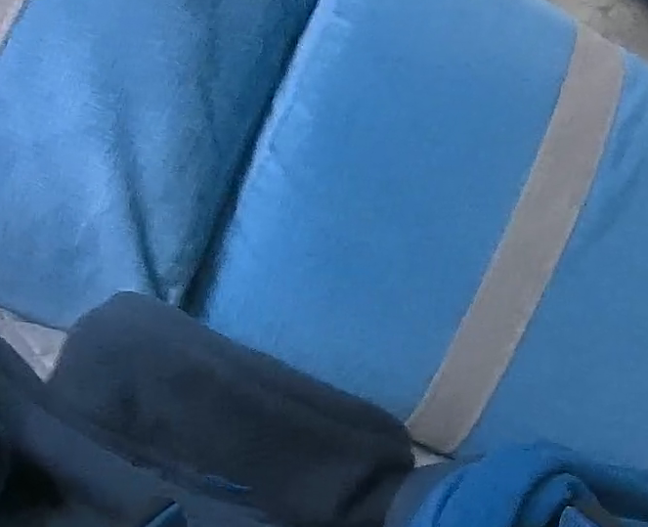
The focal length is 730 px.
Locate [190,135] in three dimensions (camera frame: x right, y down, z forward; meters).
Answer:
(-0.079, -0.076, 0.418)

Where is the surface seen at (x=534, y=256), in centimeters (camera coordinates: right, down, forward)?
(13.6, -0.6, 45.9)

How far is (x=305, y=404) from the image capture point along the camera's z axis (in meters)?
0.337

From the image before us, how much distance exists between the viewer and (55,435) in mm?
279

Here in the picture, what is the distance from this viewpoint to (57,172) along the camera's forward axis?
1.291ft

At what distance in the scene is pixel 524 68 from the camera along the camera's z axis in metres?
0.455

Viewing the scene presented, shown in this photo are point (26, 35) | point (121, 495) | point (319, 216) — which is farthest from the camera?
point (319, 216)

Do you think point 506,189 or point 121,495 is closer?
point 121,495

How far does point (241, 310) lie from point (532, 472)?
0.210 metres

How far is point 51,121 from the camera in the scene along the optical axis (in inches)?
15.27

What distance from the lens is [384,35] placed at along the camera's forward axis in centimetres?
44.1

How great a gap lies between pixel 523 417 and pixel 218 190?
25.3cm

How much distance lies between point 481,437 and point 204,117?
27.7cm

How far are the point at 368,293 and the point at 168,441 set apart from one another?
0.568 ft

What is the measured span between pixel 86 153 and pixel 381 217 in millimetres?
181

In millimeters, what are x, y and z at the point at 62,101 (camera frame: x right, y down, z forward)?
(-149, -94, 388)

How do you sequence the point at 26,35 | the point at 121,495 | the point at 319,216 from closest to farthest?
the point at 121,495 → the point at 26,35 → the point at 319,216

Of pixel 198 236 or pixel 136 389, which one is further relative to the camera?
pixel 198 236

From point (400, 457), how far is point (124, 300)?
0.162 metres

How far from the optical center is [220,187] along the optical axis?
443 mm

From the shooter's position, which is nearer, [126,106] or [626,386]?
[126,106]

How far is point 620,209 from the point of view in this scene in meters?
0.467

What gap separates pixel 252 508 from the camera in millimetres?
332
